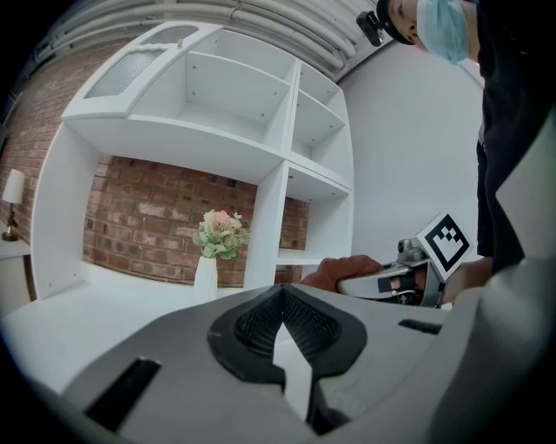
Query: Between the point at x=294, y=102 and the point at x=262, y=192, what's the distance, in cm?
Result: It's about 32.4 centimeters.
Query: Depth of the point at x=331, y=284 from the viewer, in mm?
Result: Somewhere near 177 millimeters.
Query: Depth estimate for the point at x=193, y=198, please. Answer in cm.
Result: Estimated at 48.2 centimeters.
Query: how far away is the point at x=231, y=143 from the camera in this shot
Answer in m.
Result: 0.274 meters.
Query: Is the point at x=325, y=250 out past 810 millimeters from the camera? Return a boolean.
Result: False
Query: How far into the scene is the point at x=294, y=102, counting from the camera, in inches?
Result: It's 13.6 inches away.
